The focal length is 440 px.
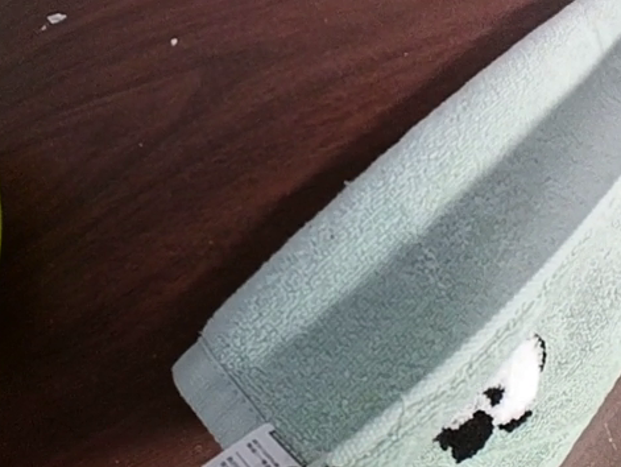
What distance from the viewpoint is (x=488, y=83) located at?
164mm

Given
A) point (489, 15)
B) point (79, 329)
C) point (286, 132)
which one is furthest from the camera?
point (489, 15)

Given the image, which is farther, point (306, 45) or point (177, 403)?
point (306, 45)

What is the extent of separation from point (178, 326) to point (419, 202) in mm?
93

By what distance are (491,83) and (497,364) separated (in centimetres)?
10.9

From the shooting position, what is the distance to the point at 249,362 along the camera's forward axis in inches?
5.17

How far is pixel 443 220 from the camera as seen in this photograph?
153 mm

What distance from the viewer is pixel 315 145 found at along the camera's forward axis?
159 millimetres

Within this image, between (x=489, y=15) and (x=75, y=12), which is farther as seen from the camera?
(x=489, y=15)

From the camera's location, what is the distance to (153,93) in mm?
152

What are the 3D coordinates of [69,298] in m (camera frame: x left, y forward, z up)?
(0.083, 0.135, -0.021)

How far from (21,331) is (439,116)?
17.2cm

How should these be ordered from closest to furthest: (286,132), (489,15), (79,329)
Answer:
(79,329) < (286,132) < (489,15)

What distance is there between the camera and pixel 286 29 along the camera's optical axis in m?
0.165

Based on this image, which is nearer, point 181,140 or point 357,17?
point 181,140

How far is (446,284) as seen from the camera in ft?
0.481

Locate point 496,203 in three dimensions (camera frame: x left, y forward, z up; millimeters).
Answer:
(-69, 156, 12)

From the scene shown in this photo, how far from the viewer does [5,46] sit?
14.5 cm

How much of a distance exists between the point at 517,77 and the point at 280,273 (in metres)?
0.127

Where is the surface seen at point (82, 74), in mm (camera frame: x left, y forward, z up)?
(87, 149, 62)

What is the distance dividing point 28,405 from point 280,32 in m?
0.169

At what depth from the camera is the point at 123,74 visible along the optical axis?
0.151 m

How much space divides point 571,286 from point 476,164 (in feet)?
0.210
